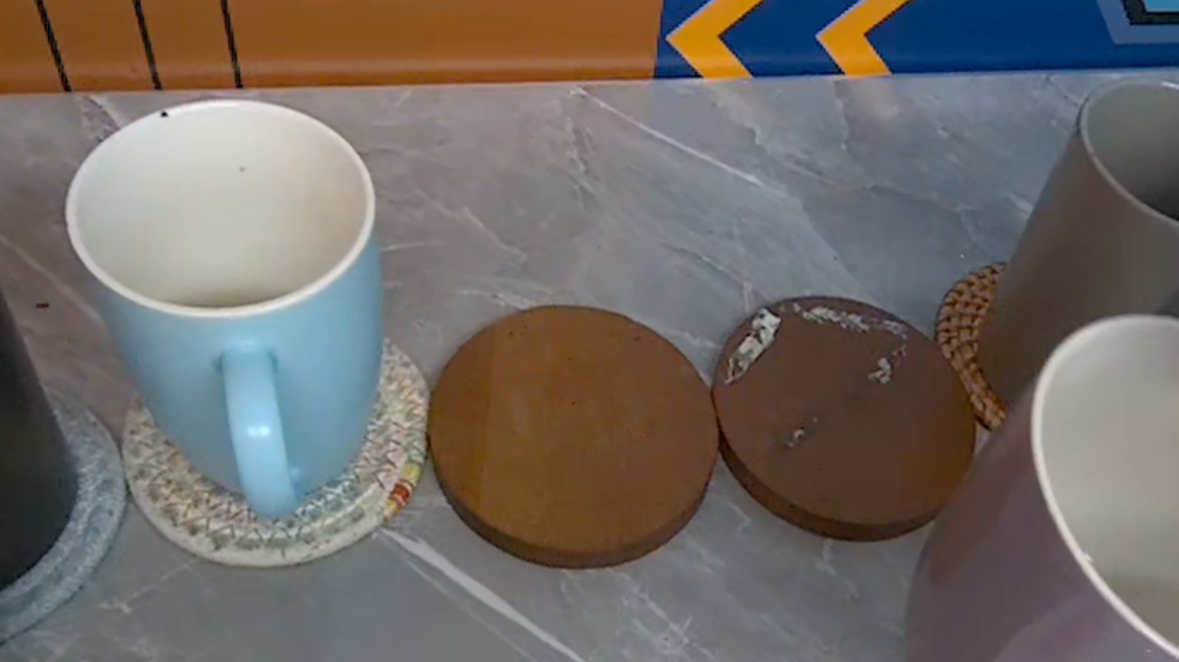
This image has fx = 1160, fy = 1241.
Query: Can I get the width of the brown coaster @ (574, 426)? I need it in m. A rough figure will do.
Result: The brown coaster @ (574, 426): about 0.11 metres.
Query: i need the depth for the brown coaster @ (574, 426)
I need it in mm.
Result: Maybe 436 millimetres.
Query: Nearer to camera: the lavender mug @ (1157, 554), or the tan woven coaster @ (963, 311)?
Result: That would be the lavender mug.
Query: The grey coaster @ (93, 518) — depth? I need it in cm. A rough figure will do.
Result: Around 39 centimetres.
